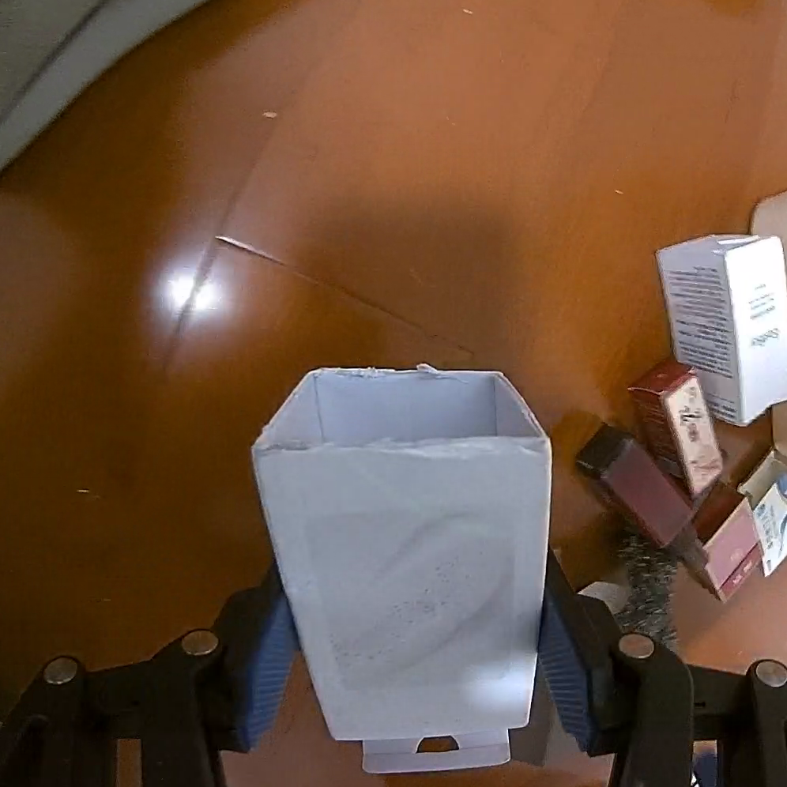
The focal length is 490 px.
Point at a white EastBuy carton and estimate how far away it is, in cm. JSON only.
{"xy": [404, 490], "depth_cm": 8.5}
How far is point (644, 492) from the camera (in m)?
0.233
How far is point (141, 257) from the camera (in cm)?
16.9
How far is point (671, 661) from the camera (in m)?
0.066
